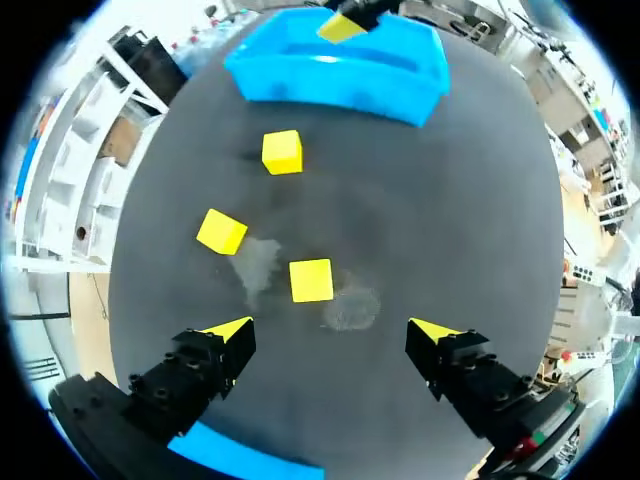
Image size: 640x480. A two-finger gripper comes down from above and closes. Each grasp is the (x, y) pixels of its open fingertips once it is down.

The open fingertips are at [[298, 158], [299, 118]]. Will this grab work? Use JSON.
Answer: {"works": false, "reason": "finger_hits_object"}

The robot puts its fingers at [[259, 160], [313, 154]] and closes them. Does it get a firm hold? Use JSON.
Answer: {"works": true}

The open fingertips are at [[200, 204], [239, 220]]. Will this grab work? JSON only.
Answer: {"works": false, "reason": "finger_hits_object"}

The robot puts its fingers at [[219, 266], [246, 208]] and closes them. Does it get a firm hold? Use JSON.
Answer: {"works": true}

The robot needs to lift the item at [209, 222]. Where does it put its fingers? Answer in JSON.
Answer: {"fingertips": [[211, 207], [247, 262]]}

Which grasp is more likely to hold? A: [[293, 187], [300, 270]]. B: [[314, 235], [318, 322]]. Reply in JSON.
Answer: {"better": "B", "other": "finger_hits_object"}

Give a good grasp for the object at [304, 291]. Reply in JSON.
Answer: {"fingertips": [[284, 280], [345, 277]]}

